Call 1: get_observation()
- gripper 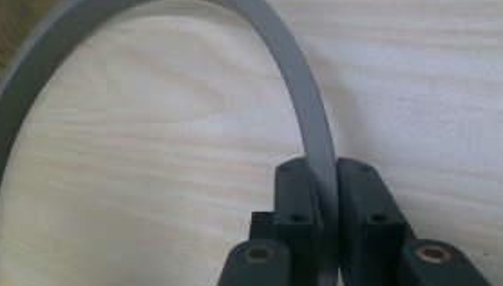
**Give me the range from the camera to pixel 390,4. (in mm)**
128 millimetres.

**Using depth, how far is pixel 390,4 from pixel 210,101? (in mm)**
75 millimetres.

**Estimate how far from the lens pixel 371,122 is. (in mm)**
125 millimetres.

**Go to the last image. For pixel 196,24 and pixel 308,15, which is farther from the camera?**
Pixel 196,24.

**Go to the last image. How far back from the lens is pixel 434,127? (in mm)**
115 millimetres.

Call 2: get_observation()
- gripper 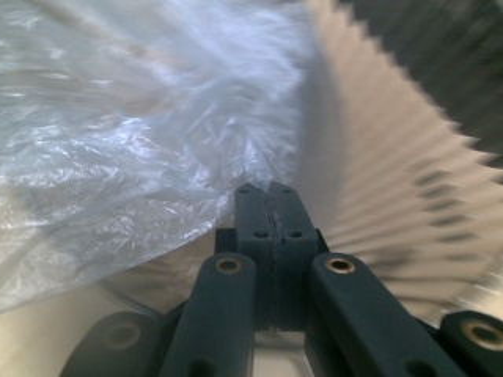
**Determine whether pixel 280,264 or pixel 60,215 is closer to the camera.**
Pixel 280,264.

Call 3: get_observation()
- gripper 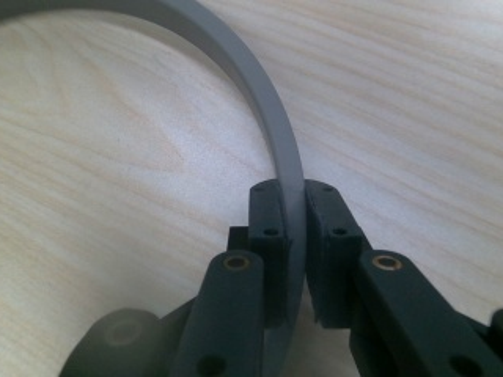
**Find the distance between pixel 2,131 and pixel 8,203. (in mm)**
32 millimetres.

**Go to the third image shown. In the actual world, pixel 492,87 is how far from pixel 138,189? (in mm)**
138 millimetres.

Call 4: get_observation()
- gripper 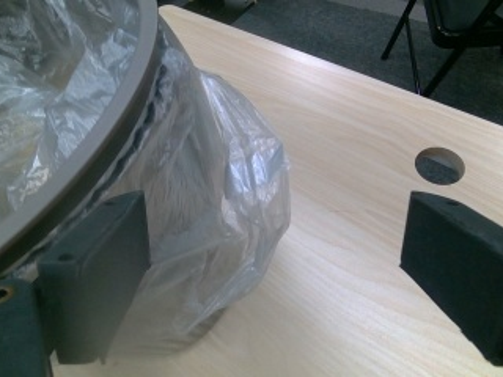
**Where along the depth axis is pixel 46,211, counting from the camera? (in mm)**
104 millimetres.

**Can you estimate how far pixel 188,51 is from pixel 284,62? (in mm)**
157 millimetres.

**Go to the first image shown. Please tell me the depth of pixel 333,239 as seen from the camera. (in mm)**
90 millimetres.

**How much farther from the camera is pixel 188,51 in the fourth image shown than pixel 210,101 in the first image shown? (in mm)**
383 millimetres.

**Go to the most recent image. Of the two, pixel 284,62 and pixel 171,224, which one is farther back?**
Pixel 284,62.

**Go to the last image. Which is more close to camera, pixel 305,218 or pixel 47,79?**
Pixel 47,79.

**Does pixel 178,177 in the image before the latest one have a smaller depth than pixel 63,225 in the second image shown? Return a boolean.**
True

